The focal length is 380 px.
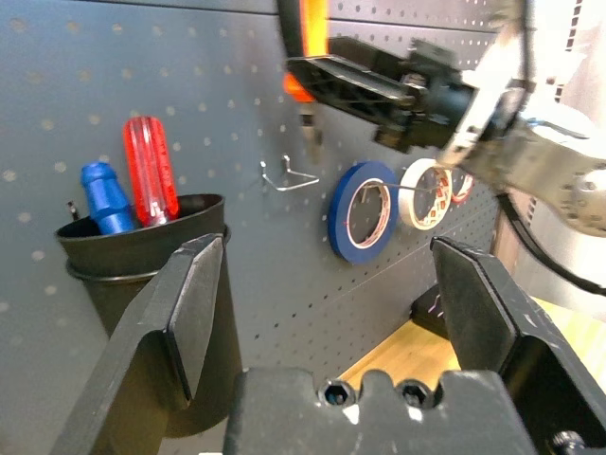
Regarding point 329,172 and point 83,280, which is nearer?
point 83,280

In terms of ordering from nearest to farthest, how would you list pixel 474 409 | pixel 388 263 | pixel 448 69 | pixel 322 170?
1. pixel 474 409
2. pixel 448 69
3. pixel 322 170
4. pixel 388 263

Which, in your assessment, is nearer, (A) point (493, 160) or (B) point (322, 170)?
(A) point (493, 160)

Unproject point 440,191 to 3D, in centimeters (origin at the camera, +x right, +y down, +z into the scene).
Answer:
(18.7, -4.7, 49.9)

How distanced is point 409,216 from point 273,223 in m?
0.192

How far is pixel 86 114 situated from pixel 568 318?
688mm

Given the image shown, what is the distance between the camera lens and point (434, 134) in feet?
0.813

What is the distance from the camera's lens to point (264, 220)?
13.21 inches

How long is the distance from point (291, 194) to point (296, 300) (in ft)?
0.381

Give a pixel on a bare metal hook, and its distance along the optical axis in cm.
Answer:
(290, 176), 34.3 cm

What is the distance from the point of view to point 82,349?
254 mm

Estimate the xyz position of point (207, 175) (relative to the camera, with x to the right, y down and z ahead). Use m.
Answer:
(-0.071, -0.039, 0.285)

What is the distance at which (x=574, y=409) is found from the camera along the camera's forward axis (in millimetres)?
65

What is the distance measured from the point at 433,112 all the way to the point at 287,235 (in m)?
0.177

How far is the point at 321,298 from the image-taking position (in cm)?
42.0

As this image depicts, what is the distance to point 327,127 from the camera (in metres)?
0.358

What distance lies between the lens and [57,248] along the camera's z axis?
0.228 metres

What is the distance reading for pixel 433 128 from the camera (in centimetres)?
24.4
